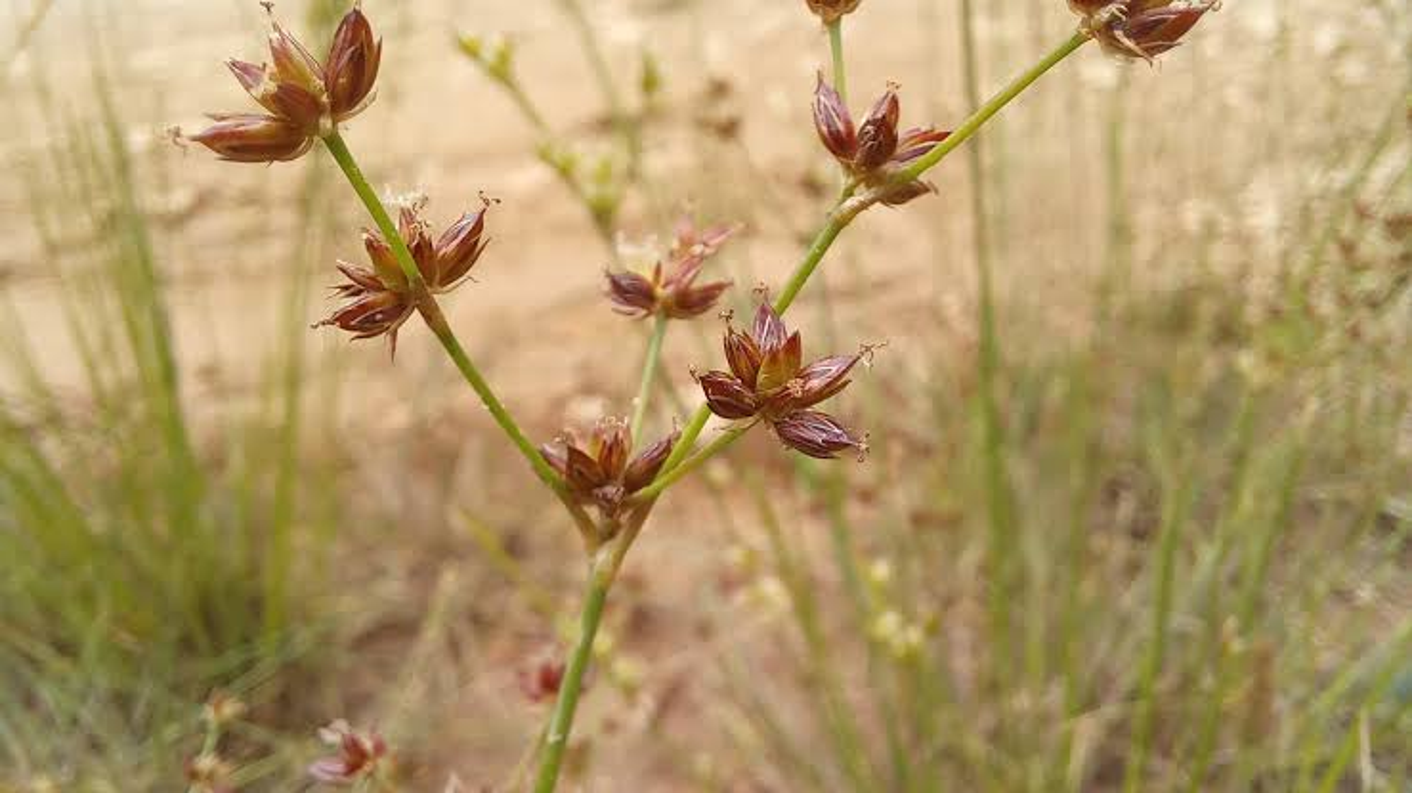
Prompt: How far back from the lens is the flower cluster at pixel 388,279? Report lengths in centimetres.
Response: 7.8

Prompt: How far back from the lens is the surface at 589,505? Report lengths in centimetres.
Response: 8.4

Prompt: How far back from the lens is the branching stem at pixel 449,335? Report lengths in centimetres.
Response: 7.8

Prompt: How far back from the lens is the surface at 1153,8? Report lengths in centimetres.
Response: 8.0

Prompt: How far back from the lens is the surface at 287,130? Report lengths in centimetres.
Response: 7.7

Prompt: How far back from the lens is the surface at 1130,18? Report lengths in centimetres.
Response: 8.0

